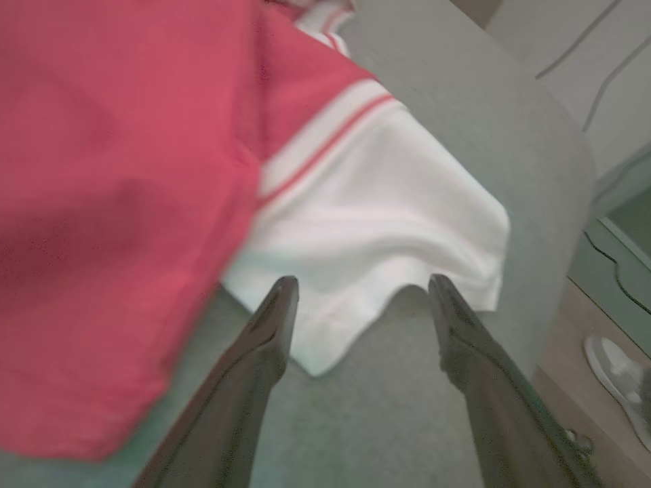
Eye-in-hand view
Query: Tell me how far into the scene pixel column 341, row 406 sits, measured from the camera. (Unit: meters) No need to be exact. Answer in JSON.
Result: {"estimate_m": 0.12}
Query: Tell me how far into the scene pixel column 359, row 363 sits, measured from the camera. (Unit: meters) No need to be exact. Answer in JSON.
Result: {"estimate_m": 0.13}
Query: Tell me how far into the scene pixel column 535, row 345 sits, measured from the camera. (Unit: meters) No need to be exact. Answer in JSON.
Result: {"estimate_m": 0.19}
